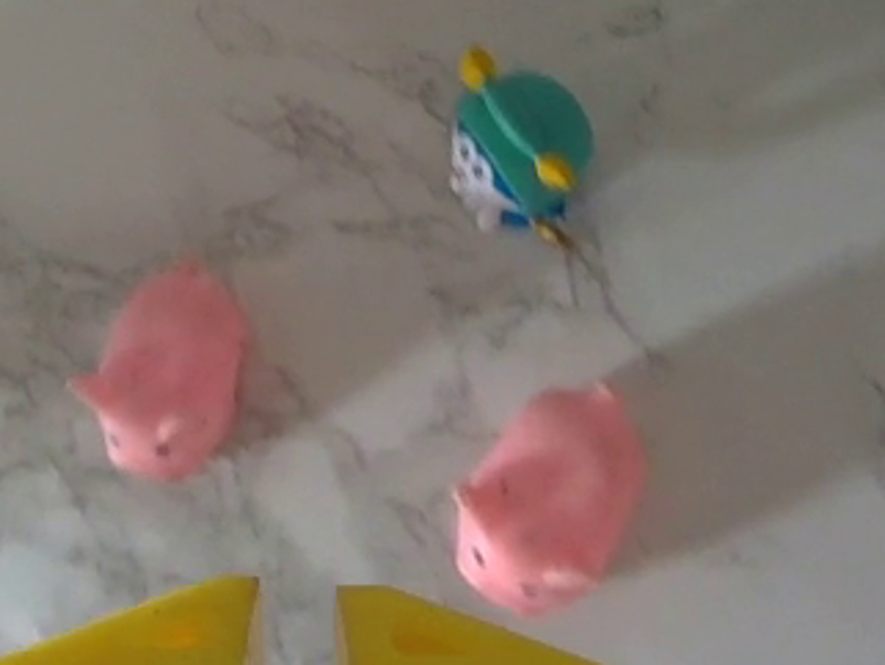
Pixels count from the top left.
### Depth reading at the pink pigs?
The camera depth at the pink pigs is 0.237 m.

### The pink pigs: how wide?
To grasp the pink pigs, the gripper must open about 0.033 m.

